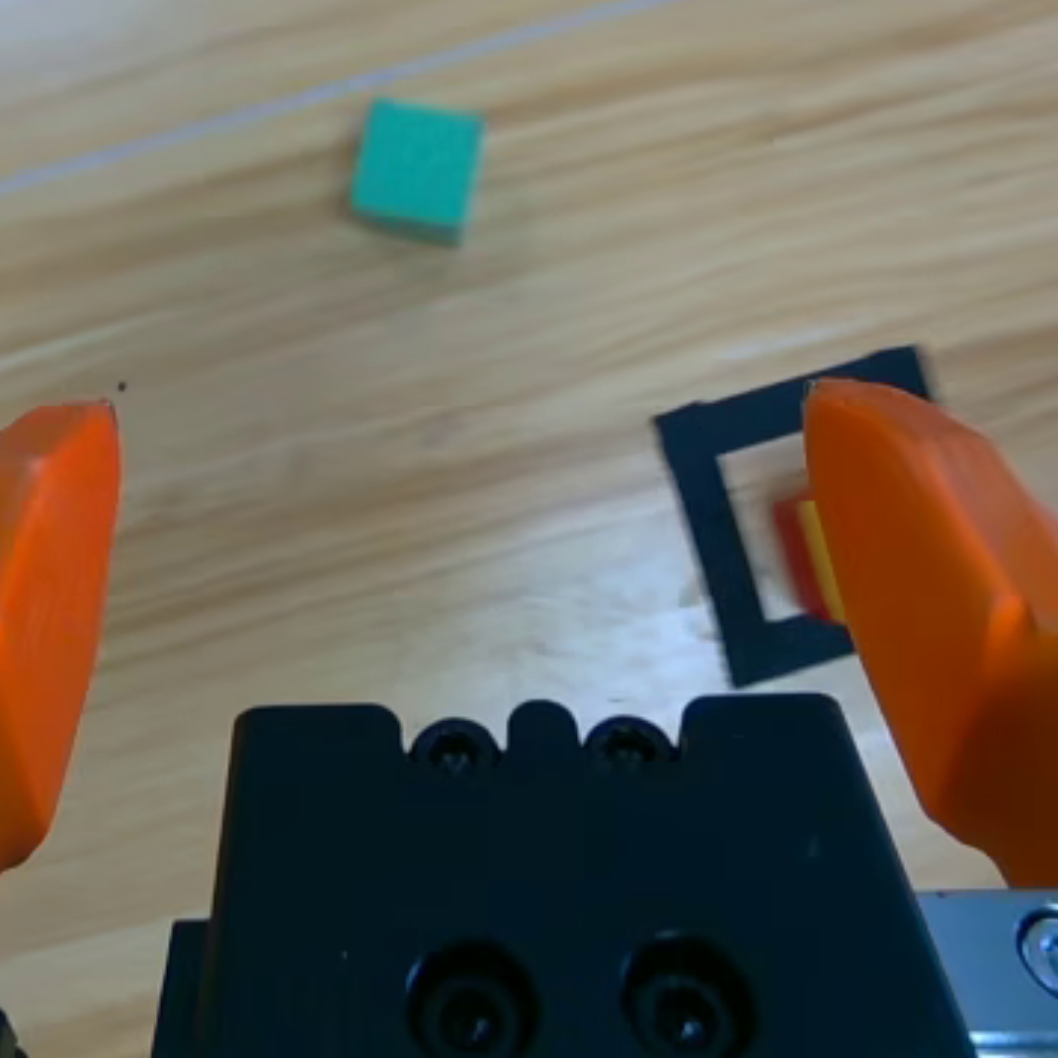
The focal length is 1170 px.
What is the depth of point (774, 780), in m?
0.076
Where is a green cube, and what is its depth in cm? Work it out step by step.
Pixel: (416, 167)
Endpoints: (405, 231), (428, 109)
Size in the image = √((428 − 405)² + (231 − 109)²) = 124 px
True size ≈ 4.3 cm
Distance from the camera = focal length × true size / size in the image = 1170 × 4.3 / 124 = 40.6 cm
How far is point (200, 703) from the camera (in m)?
0.431
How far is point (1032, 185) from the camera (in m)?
0.432
